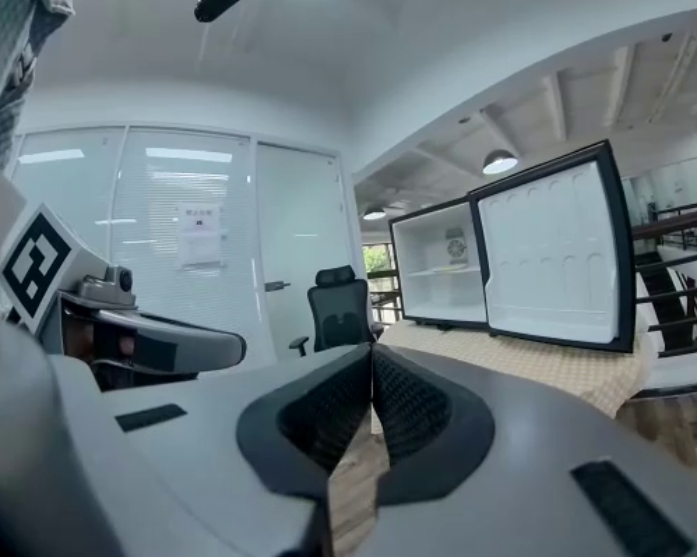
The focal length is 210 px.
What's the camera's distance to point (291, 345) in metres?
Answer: 1.34 m
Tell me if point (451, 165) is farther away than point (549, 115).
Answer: yes
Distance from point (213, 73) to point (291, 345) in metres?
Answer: 2.59 m
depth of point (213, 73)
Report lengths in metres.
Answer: 1.33 m
